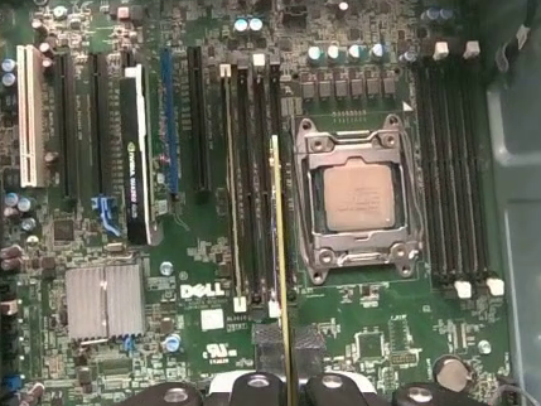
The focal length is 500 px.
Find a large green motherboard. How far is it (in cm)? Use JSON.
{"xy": [127, 193], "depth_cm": 24.2}
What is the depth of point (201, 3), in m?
0.322
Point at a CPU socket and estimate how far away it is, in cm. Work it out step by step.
Pixel: (354, 220)
Opposite edges: (350, 131), (361, 264)
Apparent size = sqrt((361 - 350)^2 + (264 - 131)^2) = 133 px
Actual size: about 8.3 cm
Depth = focal length * actual size / apparent size = 500 * 8.3 / 133 = 31.2 cm
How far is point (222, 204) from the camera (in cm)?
31.1
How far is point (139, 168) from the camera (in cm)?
24.2
